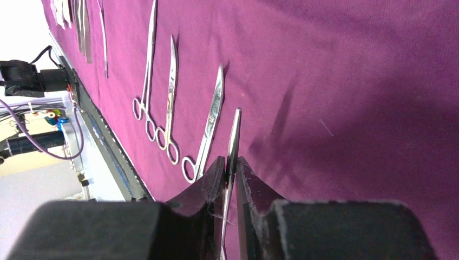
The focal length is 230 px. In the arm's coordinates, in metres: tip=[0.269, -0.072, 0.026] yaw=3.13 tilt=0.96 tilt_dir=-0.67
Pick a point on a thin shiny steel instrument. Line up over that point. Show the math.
Thin shiny steel instrument: at (198, 166)
Spot straight below the gripper: (253, 152)
Error right in the picture ≈ -0.068 m
Error up in the picture ≈ -0.037 m
Picture right, in the arm's axes = (cos(yaw), sin(yaw)) = (cos(3.13), sin(3.13)) = (-1.000, 0.012)
Picture up, in the arm's axes = (-sin(yaw), cos(yaw)) = (-0.012, -1.000)
Move = error right × picture right + error up × picture up = -0.068 × (-1.000, 0.012) + (-0.037) × (-0.012, -1.000) = (0.068, 0.036) m
Target = tip + move = (0.269, -0.072) + (0.068, 0.036) = (0.337, -0.036) m
Distance to move = √(0.068² + 0.036²) = 0.077 m
Lined up before moving (within 0.02 m)? 0.077 ≥ 0.02, so no
